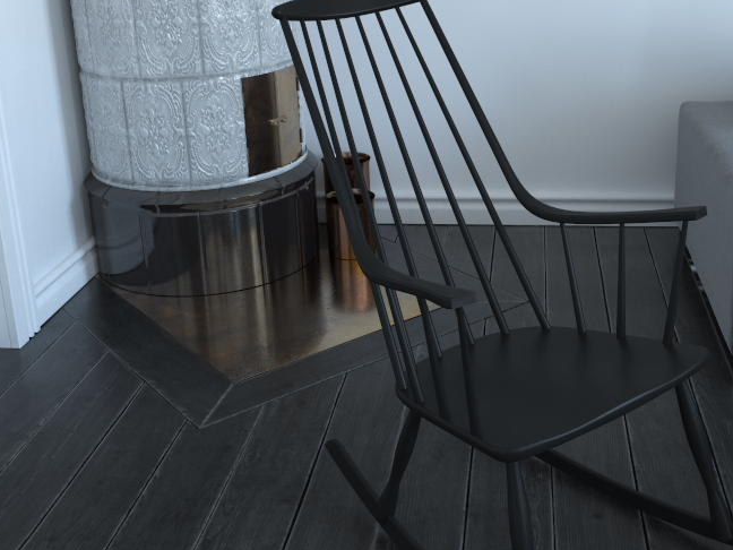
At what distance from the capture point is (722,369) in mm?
2543

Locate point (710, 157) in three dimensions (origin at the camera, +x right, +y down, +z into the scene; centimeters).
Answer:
(93, -32, 266)

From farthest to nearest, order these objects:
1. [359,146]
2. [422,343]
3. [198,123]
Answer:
[359,146], [198,123], [422,343]

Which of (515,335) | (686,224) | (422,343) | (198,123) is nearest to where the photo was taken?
(686,224)

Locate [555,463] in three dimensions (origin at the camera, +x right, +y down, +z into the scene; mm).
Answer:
(405, 399, 2165)

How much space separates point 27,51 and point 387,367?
1.38 meters

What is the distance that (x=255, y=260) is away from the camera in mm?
3136

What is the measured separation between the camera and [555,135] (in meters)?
3.45

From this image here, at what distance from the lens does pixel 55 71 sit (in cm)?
303

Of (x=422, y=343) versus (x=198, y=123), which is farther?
(x=198, y=123)

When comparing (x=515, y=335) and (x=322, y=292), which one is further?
(x=322, y=292)

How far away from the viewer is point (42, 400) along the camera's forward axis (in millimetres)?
2565

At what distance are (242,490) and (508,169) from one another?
88 cm

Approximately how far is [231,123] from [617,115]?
1.34 m

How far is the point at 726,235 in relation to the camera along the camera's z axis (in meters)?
2.44

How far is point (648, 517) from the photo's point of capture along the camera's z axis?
201 cm

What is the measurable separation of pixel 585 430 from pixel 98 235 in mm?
2059

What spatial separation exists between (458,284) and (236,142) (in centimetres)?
81

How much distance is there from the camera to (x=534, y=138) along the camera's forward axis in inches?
137

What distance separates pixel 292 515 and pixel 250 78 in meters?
1.41

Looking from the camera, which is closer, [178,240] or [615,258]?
[178,240]

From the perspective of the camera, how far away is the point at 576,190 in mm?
3518

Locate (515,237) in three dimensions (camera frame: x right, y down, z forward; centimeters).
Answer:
(52, -13, 348)
